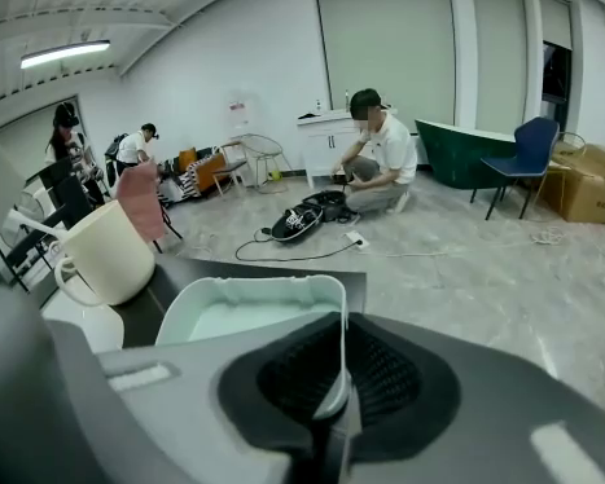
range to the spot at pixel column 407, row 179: 119.2 centimetres.
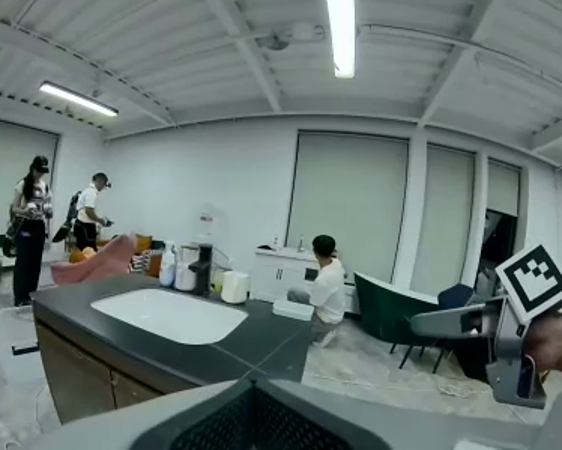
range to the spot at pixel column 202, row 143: 361.3 centimetres.
